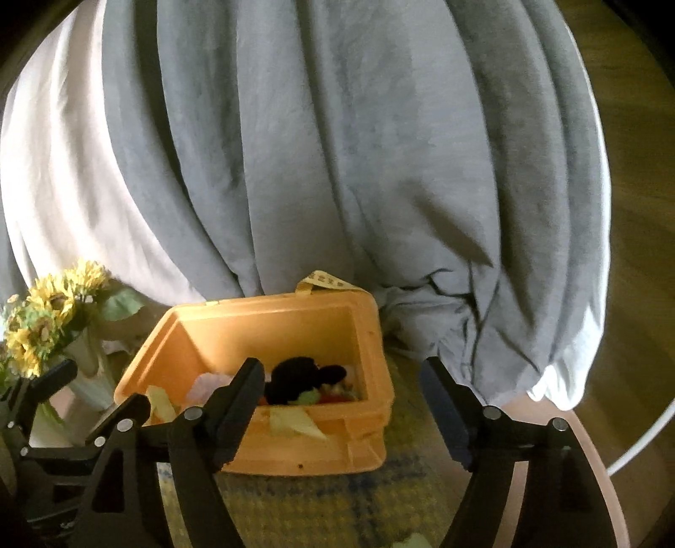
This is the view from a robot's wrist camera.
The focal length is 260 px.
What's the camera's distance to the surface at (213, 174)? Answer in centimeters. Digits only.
28.3
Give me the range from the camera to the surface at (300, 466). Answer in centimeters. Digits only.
25.1
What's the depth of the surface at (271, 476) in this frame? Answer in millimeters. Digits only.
246
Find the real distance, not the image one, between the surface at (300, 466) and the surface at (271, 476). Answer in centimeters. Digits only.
4.1
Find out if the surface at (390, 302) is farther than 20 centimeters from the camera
yes
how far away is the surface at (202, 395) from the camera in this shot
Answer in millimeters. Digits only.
285
